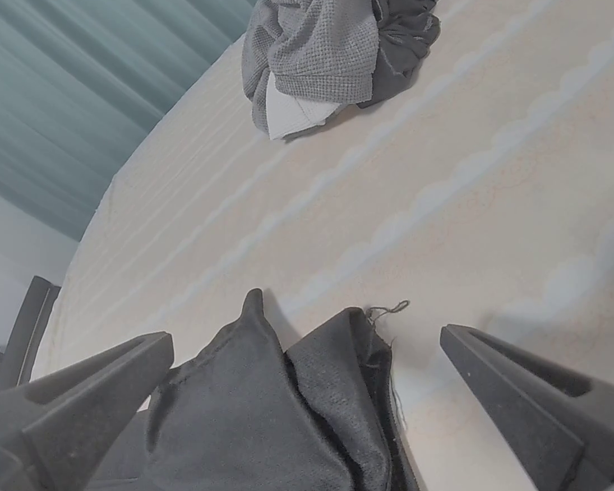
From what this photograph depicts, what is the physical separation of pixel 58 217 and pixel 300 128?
2618 millimetres

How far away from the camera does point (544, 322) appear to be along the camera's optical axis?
3.86 inches

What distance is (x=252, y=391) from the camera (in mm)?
172

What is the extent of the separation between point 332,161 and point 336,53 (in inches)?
3.31

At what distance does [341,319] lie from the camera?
14.9 cm

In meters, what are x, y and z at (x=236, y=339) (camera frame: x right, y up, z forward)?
(-0.048, -0.067, 0.200)

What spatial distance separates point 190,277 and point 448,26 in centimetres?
35.1

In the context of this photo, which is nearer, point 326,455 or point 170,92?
point 326,455

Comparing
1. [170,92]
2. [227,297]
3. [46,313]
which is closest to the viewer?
[227,297]

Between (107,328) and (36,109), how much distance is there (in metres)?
1.776

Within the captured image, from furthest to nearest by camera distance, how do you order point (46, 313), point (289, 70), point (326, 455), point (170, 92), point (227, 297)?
1. point (46, 313)
2. point (170, 92)
3. point (227, 297)
4. point (289, 70)
5. point (326, 455)

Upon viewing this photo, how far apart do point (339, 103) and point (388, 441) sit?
0.221 m

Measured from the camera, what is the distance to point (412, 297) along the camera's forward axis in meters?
0.141

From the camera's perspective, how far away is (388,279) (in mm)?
154

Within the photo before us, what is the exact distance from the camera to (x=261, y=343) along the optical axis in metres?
0.180

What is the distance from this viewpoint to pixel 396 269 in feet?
0.503

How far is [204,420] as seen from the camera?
0.617 ft

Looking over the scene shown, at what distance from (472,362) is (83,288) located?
0.849 metres

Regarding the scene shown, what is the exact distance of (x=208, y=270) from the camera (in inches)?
10.90

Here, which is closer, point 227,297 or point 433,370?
point 433,370

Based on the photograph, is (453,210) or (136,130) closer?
(453,210)

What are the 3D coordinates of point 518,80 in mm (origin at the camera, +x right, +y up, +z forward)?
(135, 97, 138)

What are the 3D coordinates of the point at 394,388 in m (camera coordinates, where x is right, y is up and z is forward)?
(0.040, -0.067, 0.129)
